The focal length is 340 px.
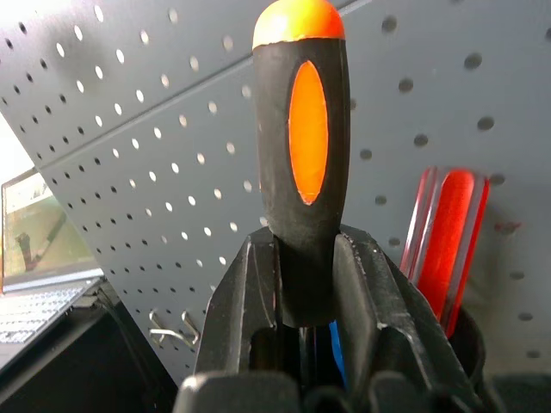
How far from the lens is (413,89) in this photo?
0.488 feet

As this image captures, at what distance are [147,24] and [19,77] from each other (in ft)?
0.48

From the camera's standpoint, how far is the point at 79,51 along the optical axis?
230mm

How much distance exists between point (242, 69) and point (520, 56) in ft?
0.42

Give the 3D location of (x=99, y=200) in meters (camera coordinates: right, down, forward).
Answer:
(-0.154, -0.007, 0.296)

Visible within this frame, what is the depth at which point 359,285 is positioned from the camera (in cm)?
7.0

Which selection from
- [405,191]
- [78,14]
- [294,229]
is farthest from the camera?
[78,14]

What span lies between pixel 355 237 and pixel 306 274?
1.6cm

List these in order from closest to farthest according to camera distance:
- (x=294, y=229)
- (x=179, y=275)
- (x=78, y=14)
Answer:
(x=294, y=229), (x=78, y=14), (x=179, y=275)

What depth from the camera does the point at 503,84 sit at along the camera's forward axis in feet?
0.44

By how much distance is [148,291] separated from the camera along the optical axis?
322 mm

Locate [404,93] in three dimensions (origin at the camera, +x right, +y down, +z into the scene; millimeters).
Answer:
(58, -51, 151)

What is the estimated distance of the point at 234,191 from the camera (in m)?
0.23

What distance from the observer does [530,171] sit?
14.3 cm

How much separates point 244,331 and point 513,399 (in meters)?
0.04

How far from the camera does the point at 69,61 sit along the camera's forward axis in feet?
0.78

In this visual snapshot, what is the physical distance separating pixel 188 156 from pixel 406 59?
0.15 metres

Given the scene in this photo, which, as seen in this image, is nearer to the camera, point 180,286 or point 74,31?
point 74,31

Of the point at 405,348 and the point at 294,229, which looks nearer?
the point at 405,348

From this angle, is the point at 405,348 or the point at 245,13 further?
the point at 245,13

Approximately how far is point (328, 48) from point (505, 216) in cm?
13.0

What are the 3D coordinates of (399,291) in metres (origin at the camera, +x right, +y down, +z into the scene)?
(0.025, 0.017, 0.069)

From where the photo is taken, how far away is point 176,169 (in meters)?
0.24
